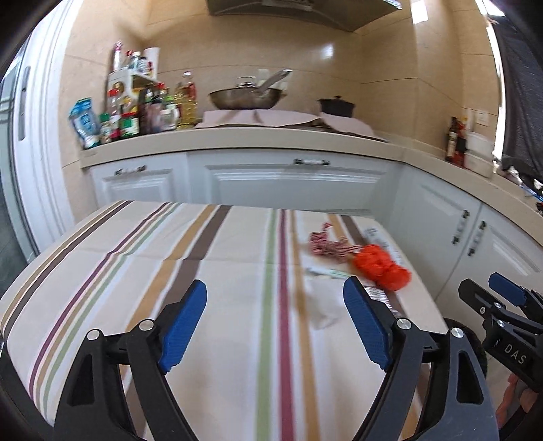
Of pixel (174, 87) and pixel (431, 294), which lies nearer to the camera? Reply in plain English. Pixel (431, 294), it seems.
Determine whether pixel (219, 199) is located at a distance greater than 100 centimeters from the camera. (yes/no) No.
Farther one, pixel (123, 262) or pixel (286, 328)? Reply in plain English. The more distant is pixel (123, 262).
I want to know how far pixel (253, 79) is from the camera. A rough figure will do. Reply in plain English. I'd say 73 centimeters.
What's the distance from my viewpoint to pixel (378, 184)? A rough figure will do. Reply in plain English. About 74 centimeters.
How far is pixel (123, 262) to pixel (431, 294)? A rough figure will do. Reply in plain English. Looks like 91 centimeters.
